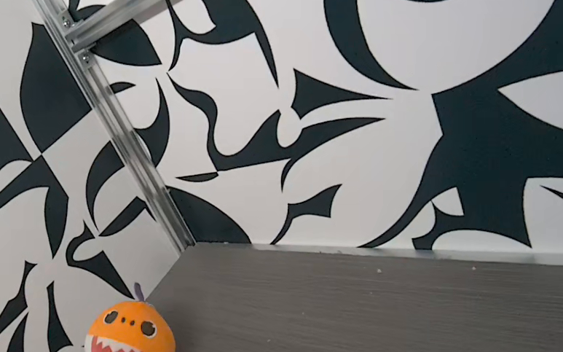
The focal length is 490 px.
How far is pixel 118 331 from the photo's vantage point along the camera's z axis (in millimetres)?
591

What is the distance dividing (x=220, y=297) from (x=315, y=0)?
399mm

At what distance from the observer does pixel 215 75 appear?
707 millimetres

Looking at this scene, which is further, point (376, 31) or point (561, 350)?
point (376, 31)

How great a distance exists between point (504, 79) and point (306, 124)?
0.213 metres

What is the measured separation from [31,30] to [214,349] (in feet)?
1.800

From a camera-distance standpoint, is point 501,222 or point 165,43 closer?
point 501,222

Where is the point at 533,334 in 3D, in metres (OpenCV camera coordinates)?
(0.214, 0.139, 0.530)

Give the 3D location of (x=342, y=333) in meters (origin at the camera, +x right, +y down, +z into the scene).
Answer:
(0.063, 0.172, 0.601)

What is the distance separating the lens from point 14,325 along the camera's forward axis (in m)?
0.671

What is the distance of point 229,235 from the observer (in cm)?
89.0

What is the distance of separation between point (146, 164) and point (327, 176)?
340 millimetres

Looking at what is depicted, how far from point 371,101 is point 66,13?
0.488 m

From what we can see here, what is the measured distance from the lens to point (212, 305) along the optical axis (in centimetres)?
73.0

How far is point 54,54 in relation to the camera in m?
0.767

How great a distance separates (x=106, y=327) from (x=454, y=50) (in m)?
0.480

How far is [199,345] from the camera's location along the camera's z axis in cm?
66.6

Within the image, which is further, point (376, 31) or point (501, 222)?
point (501, 222)

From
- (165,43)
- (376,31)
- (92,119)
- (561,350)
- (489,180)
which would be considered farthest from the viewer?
(92,119)

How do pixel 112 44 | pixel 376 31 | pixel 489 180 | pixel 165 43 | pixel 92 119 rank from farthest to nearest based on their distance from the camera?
pixel 92 119, pixel 112 44, pixel 165 43, pixel 489 180, pixel 376 31

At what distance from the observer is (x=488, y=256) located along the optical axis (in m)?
0.641

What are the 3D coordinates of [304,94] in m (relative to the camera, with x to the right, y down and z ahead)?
(0.019, -0.093, 0.666)

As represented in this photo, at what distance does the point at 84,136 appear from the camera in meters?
0.801
